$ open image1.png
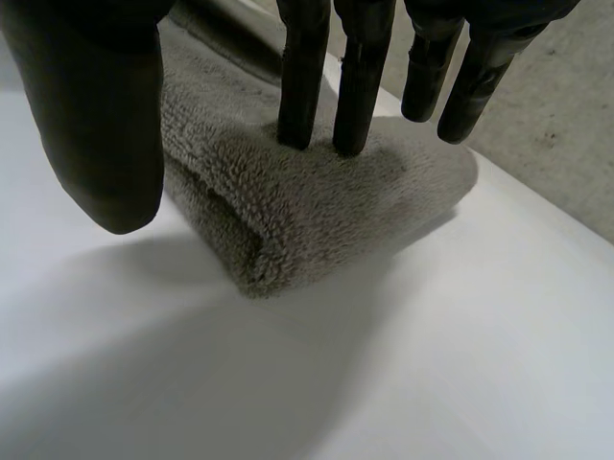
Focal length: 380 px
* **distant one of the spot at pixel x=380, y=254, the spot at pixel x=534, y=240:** the spot at pixel x=534, y=240
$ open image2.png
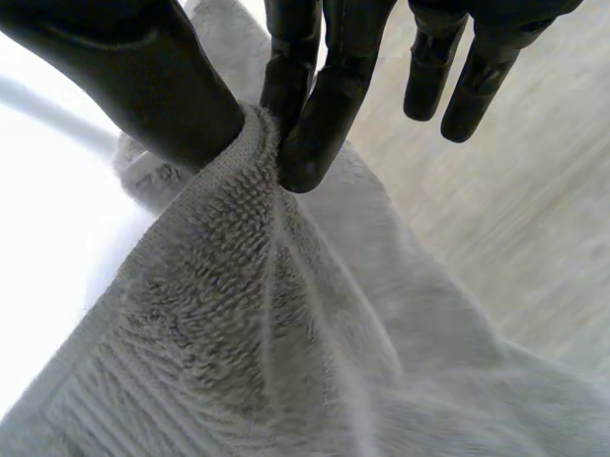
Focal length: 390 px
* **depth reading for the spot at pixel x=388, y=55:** 822 mm
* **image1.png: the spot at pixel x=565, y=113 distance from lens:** 536 mm
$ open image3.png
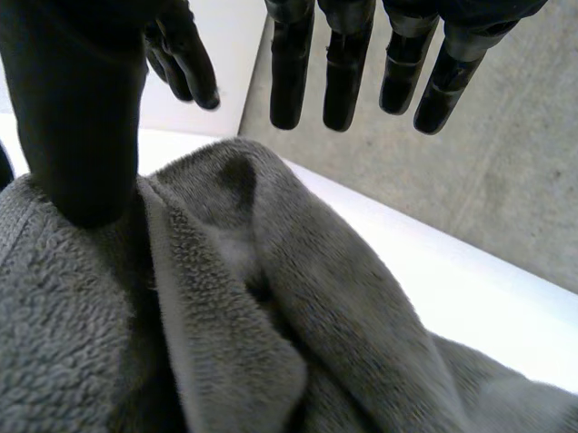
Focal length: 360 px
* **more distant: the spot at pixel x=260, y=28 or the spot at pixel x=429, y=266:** the spot at pixel x=260, y=28
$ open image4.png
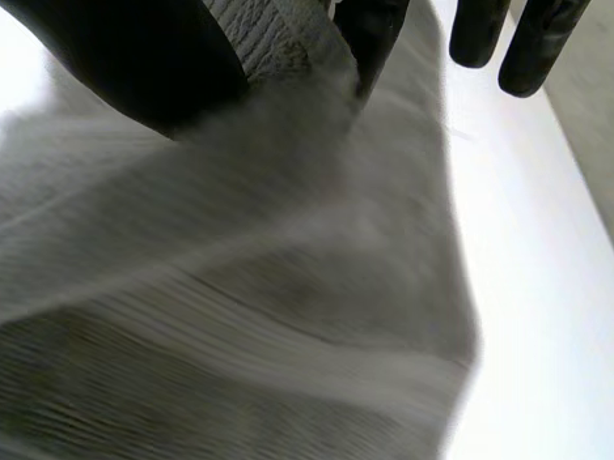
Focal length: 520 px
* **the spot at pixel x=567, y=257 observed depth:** 538 mm
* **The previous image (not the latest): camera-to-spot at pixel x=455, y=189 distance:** 615 mm
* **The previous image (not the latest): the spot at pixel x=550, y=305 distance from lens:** 465 mm
